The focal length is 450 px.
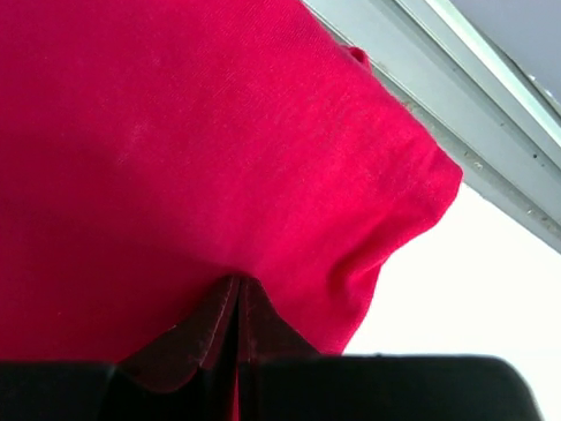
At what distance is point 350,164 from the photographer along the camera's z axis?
15.2 centimetres

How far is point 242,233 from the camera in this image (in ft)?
0.448

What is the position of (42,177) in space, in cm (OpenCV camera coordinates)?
(-5.8, -0.8, 10.6)

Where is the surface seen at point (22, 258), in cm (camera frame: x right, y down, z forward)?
(-6.4, 1.2, 10.7)

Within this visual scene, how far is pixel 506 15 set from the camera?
0.614ft

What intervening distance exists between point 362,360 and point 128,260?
0.326ft

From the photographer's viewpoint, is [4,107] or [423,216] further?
[423,216]

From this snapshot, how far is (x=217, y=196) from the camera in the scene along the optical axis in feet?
0.427

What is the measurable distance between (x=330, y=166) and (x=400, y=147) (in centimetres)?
2.9

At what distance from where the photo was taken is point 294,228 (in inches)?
5.76

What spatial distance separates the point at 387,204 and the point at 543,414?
23.9 centimetres

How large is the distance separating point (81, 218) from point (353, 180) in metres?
0.087

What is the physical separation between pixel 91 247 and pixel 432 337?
0.558 ft

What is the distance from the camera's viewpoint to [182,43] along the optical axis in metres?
0.119

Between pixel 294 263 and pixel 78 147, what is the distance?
0.075 meters

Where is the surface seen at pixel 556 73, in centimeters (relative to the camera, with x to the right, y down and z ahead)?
(12.4, -6.2, 21.1)

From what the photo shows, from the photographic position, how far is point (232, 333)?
92 millimetres

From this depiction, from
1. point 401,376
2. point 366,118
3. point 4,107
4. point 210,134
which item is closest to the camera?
point 401,376

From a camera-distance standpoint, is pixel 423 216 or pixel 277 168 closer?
pixel 277 168

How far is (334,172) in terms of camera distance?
15.0 centimetres

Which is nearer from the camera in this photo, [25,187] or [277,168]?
[25,187]

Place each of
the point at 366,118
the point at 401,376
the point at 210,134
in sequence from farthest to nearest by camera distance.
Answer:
1. the point at 366,118
2. the point at 210,134
3. the point at 401,376

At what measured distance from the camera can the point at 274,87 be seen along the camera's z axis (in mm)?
134
